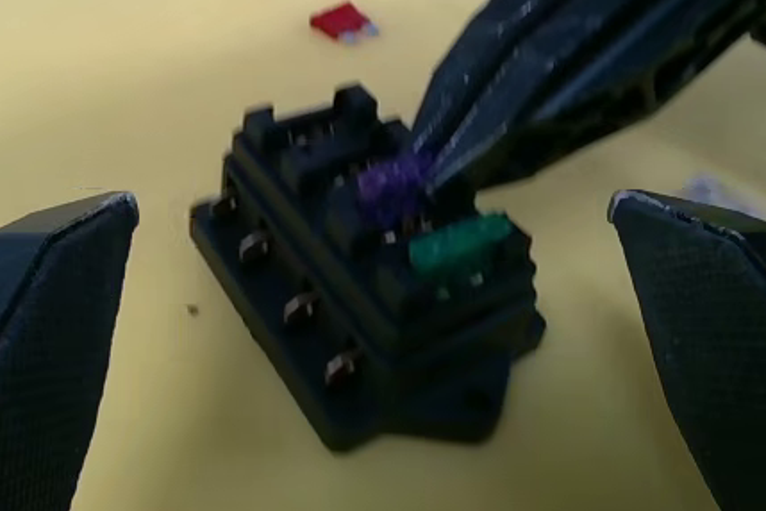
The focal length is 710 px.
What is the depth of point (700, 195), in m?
0.176
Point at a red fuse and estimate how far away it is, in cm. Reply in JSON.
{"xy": [340, 22], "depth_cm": 24.7}
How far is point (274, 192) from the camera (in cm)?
14.7
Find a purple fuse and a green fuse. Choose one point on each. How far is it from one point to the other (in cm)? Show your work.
Purple fuse: at (391, 188), depth ~ 12.6 cm
Green fuse: at (456, 251), depth ~ 11.8 cm
Offset across the image ~ 1.4 cm
Depth offset = 12.6 - 11.8 = 0.8 cm
Distance = sqrt(offset across the image**2 + depth offset**2) = sqrt(1.4**2 + 0.8**2) = 1.6 cm
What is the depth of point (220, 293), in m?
0.156
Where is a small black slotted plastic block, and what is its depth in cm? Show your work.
Position in the image: (329, 293)
Edges: (281, 120), (488, 435)
Span in pixels = sqrt((488 - 281)**2 + (435 - 120)**2) = 377 px
Physical span ~ 7.4 cm
Depth = focal length * physical span / span in pixels = 710 * 7.4 / 377 = 13.9 cm
